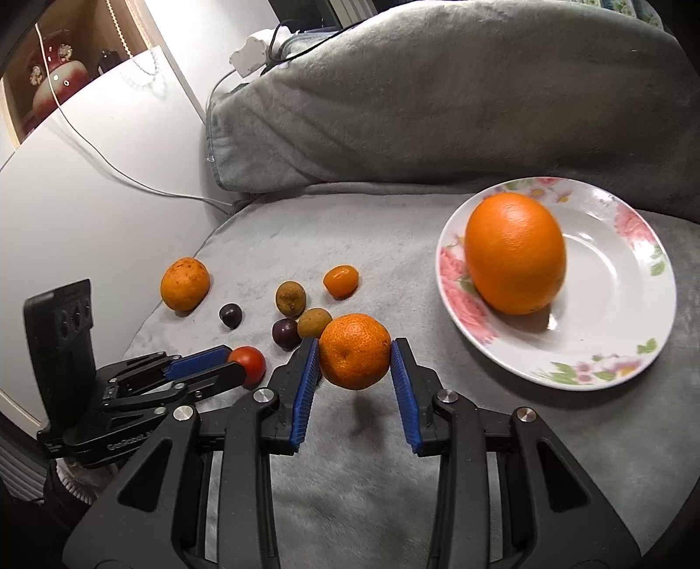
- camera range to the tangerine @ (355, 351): 11.4 centimetres
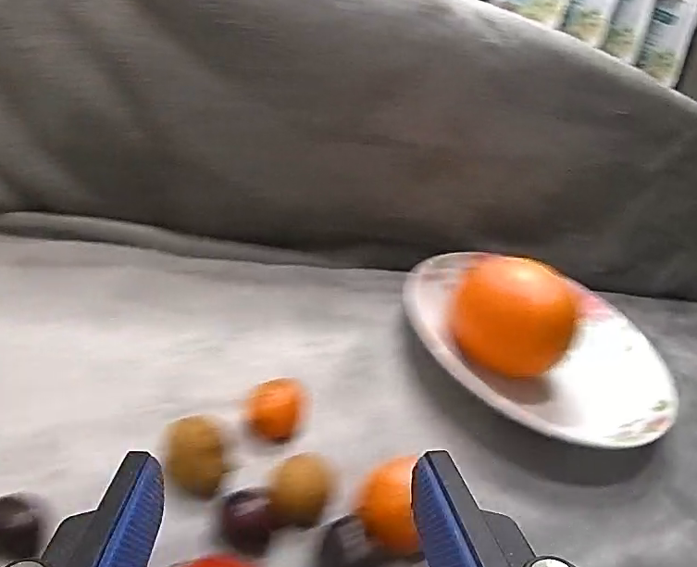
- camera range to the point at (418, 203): 37.0 centimetres
